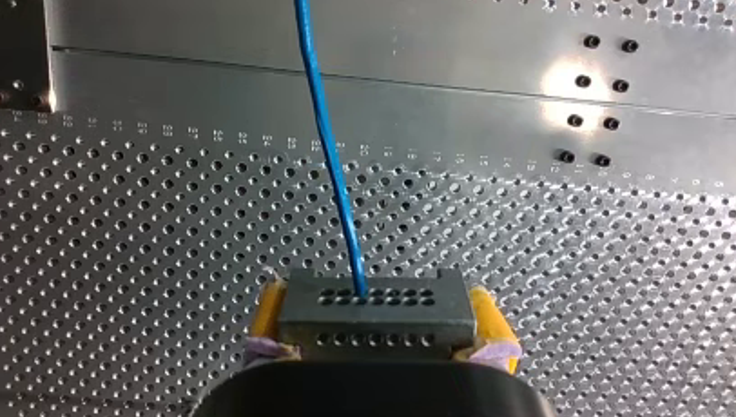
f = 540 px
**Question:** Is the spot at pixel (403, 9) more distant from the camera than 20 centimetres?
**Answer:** yes

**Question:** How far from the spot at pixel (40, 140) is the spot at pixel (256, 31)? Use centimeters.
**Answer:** I get 19.8 centimetres.

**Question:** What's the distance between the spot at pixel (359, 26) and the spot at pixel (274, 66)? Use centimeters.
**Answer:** About 7.3 centimetres.

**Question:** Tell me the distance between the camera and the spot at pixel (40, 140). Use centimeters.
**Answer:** Estimated at 44.7 centimetres.

